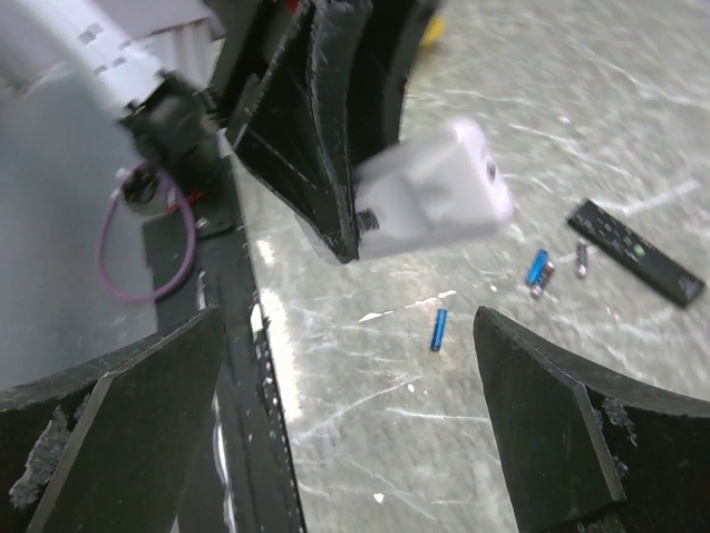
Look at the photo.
Looking at the spot at pixel <508, 390> and the spot at pixel <93, 286>, what sits nearer the lens is the spot at pixel <508, 390>.
The spot at pixel <293, 494> is at a depth of 42 centimetres.
Measured in 3D, the distance from the spot at pixel <319, 259> to the spot at pixel <621, 37> is 53 centimetres.
In camera coordinates, the spot at pixel <229, 175> has a depth of 57 centimetres.
Along the camera's viewing axis, the spot at pixel <319, 259> is 52 centimetres out.
Of the spot at pixel <492, 216> and the spot at pixel <621, 37>, the one nearer the lens is the spot at pixel <492, 216>.
